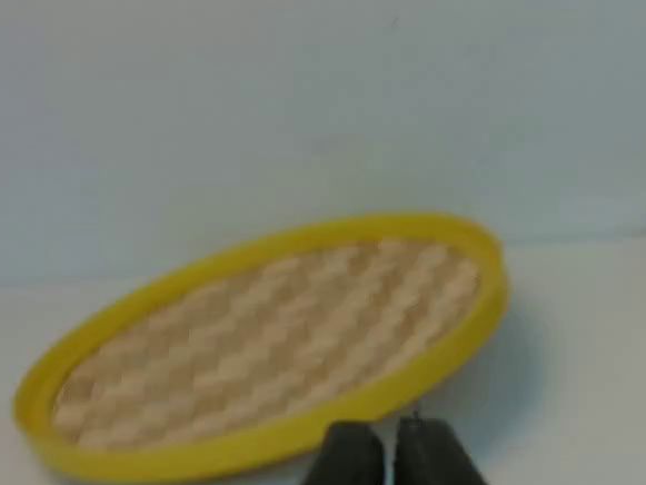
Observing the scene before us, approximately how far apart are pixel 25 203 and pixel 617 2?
36.5cm

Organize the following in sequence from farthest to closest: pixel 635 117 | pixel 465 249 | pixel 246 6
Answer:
pixel 635 117 > pixel 246 6 > pixel 465 249

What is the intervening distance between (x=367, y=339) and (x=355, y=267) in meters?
0.07

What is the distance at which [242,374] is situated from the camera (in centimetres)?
48.0

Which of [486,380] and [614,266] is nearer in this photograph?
[486,380]

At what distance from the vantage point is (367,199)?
0.62 m

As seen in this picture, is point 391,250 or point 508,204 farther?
point 508,204

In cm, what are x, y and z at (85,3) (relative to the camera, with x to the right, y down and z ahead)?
(-12.8, -12.9, 54.9)

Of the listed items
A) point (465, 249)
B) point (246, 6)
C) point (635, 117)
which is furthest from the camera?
point (635, 117)

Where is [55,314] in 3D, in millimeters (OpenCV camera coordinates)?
(-155, 42, 592)

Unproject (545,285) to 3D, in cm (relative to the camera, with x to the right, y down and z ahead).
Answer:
(12.9, 2.5, 57.8)

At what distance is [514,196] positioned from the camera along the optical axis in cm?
62.2

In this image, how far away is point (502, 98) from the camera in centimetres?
58.7

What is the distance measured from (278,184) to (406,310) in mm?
163

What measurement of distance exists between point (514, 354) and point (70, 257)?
0.28 meters

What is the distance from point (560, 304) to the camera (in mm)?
561

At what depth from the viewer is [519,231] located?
0.64m

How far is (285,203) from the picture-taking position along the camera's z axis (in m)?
0.62

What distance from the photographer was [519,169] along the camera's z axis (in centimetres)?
61.2

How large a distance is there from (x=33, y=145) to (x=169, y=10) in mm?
115

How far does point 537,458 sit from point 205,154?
26.7cm

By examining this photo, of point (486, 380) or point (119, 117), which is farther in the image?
point (119, 117)

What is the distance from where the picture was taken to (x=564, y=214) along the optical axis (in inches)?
24.79
